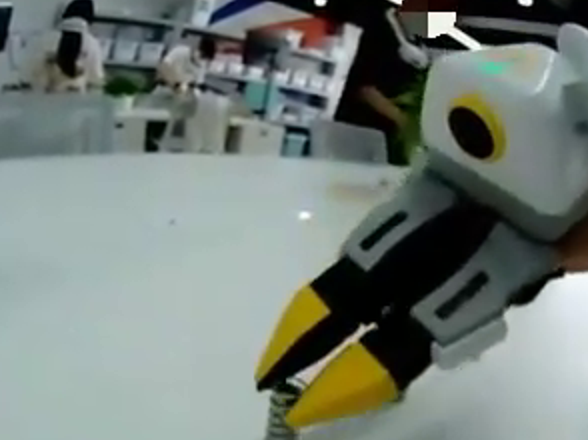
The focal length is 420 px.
> Report the depth value at the spot at pixel (327, 179).
Approximately 44 inches.
> From this vantage point, how far off is the spot at pixel (567, 101)?
It's 5 inches away.
> Identify the one closer to the camera: the spring at pixel (277, 437) or the spot at pixel (115, 341).
The spring at pixel (277, 437).
